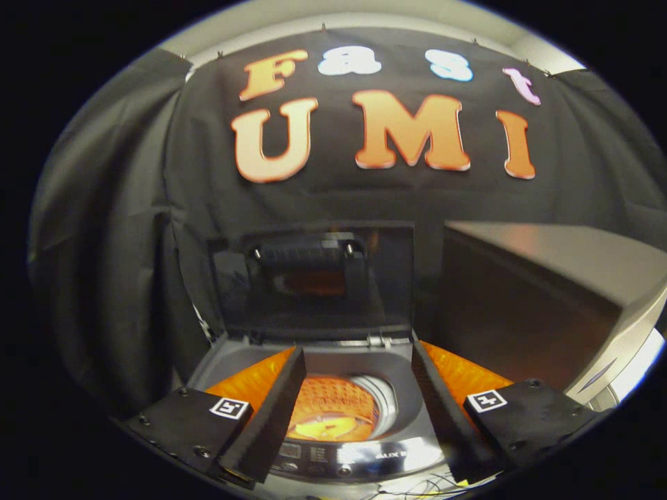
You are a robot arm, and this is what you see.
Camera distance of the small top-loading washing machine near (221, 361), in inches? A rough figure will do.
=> 14 inches, roughly.
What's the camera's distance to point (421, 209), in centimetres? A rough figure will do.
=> Close to 63 centimetres.
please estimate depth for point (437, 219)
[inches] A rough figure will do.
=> 25 inches.
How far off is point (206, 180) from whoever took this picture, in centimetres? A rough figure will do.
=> Looks like 66 centimetres.
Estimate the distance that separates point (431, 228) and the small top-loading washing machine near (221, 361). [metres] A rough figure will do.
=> That's roughly 0.68 metres.
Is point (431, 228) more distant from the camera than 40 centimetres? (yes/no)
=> Yes.
